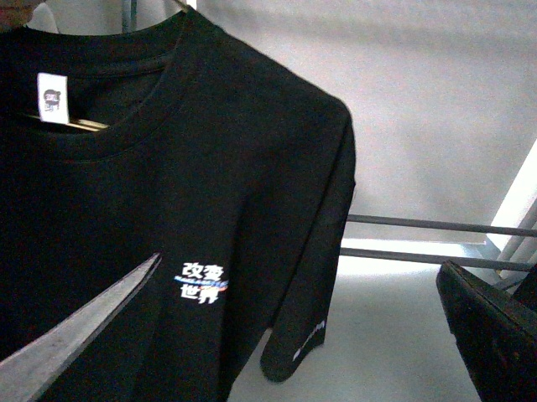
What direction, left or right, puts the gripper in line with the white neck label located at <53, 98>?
left
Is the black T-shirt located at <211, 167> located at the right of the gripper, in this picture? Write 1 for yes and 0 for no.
0
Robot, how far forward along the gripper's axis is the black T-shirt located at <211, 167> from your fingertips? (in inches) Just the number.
6.0
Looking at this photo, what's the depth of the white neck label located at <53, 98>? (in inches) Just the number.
9.0
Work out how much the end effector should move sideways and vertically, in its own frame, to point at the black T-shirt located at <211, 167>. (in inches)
left 2.1 / down 1.3
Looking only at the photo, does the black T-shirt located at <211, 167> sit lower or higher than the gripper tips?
higher
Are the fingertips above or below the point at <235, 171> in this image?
below
